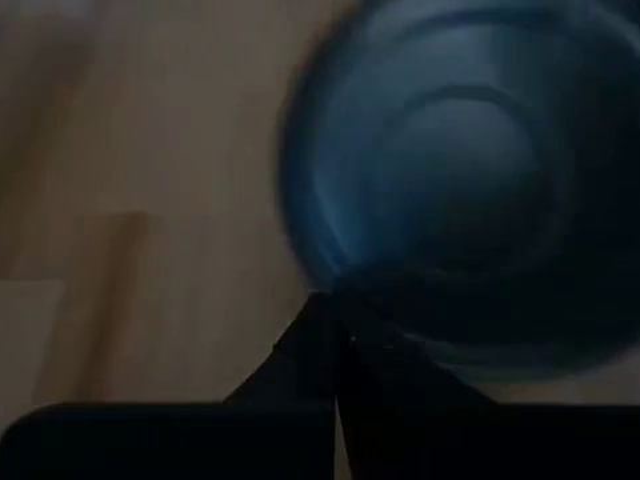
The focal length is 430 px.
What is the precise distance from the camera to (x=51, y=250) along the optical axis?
0.460ft

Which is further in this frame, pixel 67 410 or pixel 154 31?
pixel 154 31

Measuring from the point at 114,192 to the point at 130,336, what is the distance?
0.183 ft

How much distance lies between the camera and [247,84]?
0.18 meters

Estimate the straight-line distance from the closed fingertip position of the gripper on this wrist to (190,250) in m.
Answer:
0.06

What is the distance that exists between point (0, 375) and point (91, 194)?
0.214 feet

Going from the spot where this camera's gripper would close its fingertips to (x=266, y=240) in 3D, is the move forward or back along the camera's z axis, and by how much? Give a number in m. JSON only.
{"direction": "forward", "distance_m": 0.034}

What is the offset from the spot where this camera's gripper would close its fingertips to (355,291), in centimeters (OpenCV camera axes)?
(0.6, -0.4, 2.5)

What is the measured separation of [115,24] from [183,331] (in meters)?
0.16

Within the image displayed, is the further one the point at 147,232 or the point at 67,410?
the point at 147,232

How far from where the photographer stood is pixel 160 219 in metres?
0.15

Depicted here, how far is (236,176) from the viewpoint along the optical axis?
0.16 m

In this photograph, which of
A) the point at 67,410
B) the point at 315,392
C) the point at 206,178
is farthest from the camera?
the point at 206,178

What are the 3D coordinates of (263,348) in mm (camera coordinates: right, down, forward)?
(-17, 32, 126)

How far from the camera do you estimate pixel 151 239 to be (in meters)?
0.14

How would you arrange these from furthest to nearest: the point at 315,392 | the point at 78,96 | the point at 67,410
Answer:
the point at 78,96 → the point at 315,392 → the point at 67,410

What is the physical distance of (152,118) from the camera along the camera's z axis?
0.560 feet

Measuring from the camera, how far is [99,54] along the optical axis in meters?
0.19

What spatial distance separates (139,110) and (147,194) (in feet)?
0.14

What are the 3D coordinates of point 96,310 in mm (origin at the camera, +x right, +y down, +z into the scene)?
(-69, 22, 130)

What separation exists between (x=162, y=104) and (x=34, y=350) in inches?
4.10

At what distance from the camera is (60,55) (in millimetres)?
189

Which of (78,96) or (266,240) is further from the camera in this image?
(78,96)

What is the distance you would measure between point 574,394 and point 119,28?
232mm

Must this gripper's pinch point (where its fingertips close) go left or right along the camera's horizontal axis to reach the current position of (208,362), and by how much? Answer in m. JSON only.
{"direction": "left", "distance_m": 0.037}

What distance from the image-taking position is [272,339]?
0.417 ft

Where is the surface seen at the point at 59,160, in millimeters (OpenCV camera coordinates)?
(-99, -30, 159)
